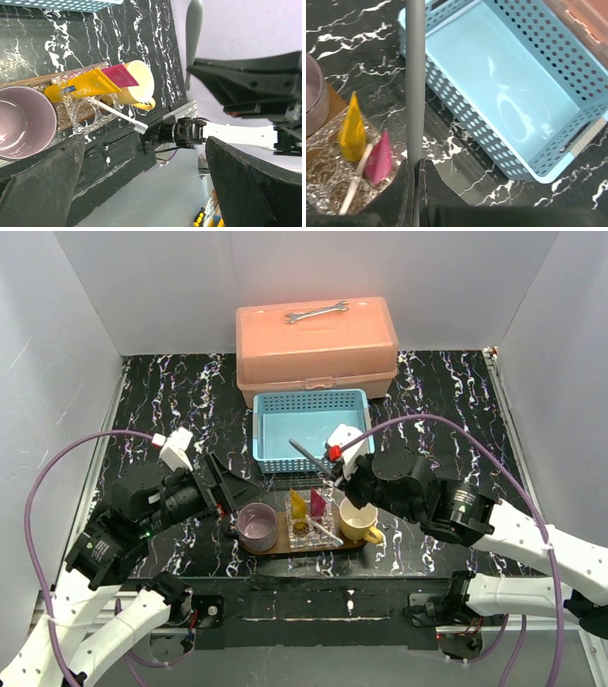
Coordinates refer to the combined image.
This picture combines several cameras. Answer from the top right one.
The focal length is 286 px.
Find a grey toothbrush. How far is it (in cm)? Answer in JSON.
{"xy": [415, 65], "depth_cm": 13.1}
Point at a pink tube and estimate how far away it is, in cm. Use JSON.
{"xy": [379, 157], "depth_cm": 23.7}
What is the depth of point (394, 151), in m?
0.414
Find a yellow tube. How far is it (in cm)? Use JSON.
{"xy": [352, 131], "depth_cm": 24.8}
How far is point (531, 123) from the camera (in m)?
0.464
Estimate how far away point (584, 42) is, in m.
0.420
